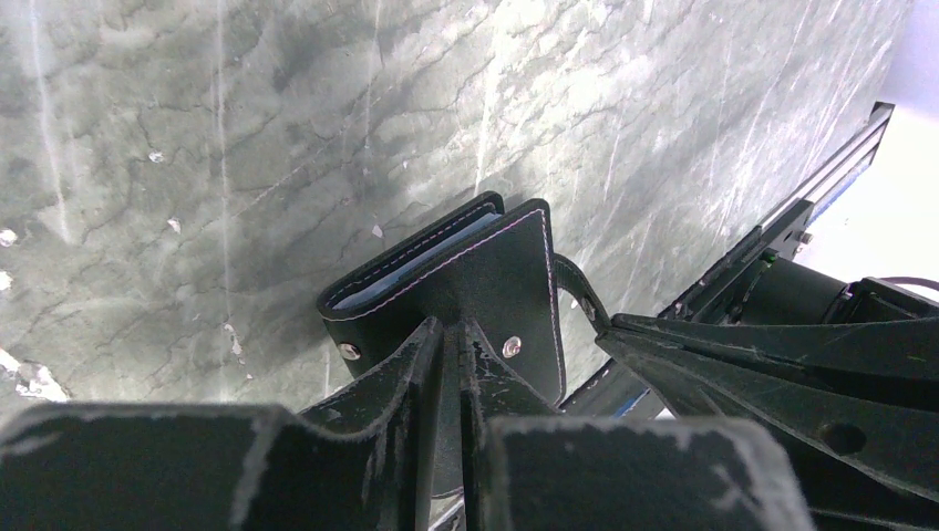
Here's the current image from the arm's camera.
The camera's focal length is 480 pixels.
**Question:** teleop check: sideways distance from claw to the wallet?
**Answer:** Right: 0.4 inches.

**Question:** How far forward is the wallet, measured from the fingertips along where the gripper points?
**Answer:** 0.6 inches.

